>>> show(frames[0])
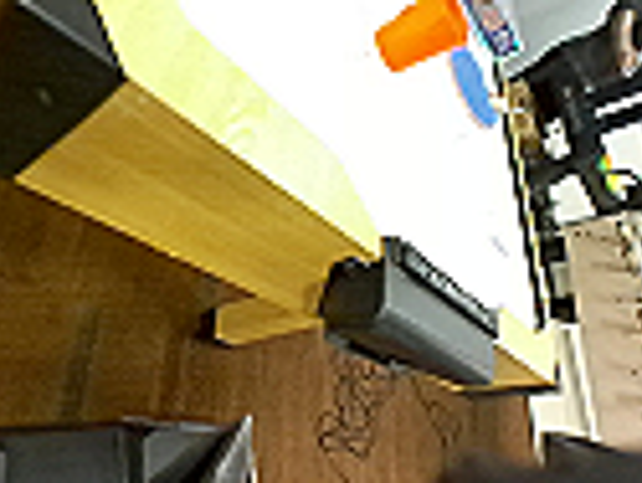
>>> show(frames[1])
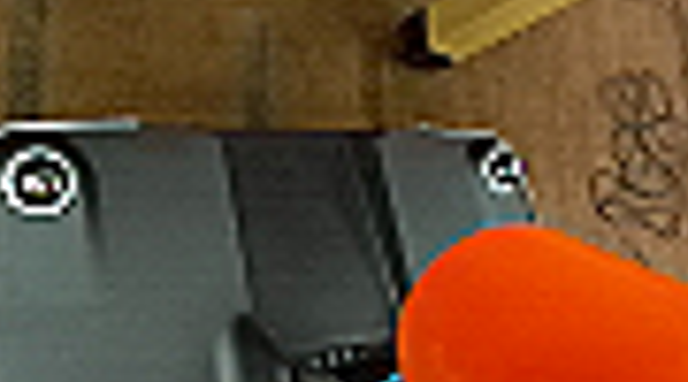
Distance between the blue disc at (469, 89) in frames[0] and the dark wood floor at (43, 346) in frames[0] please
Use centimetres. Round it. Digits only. 90
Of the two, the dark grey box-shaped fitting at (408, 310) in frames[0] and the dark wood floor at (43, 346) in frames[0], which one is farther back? dark wood floor
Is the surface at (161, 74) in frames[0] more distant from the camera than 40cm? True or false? False.
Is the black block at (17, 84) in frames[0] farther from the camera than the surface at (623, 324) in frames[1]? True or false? True.
